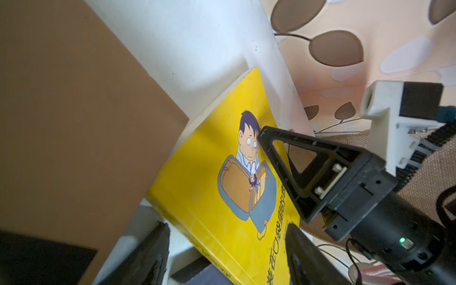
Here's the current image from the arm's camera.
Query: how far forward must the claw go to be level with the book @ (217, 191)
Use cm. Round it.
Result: 2
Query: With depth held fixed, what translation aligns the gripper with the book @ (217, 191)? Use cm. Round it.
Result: left: 1 and up: 1
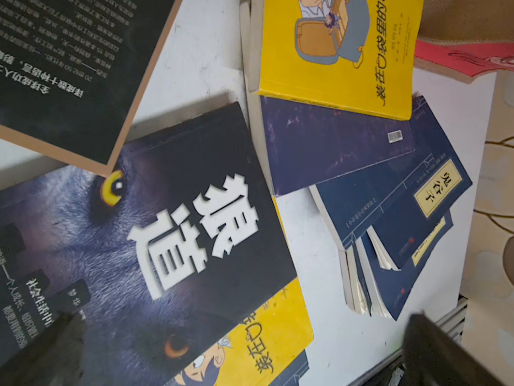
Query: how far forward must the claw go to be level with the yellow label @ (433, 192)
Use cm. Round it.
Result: 28
